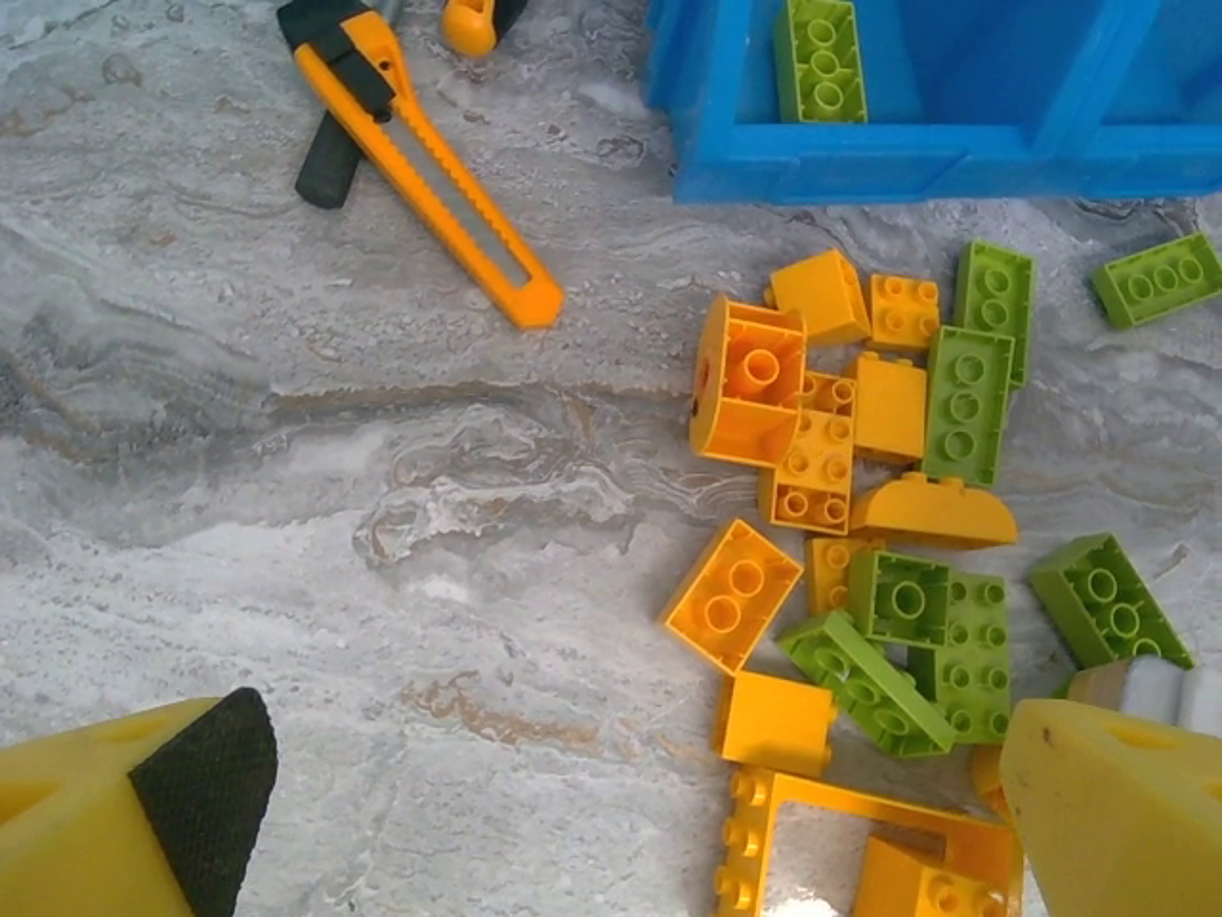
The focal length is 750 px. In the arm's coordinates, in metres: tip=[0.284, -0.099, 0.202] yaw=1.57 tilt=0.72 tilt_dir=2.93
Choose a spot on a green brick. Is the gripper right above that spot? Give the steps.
Green brick: pixel (1165, 277)
Where the gripper would land: (539, 685)
Offset right in the image ≈ 0.293 m
Offset up in the image ≈ 0.184 m
Image right, in the arm's axes = (cos(yaw), sin(yaw)) = (cos(1.57), sin(1.57)) = (0.001, 1.000)
Image up, in the arm's axes = (-sin(yaw), cos(yaw)) = (-1.000, 0.001)
Move = offset right × image right + offset up × image up = 0.293 × (0.001, 1.000) + 0.184 × (-1.000, 0.001) = (-0.184, 0.293) m
New position = tip + move = (0.284, -0.099) + (-0.184, 0.293) = (0.100, 0.194) m
Length of the move = √((-0.184)² + 0.293²) = 0.346 m
Lined up (within 0.02 m)? 0.346 ≥ 0.02, so no
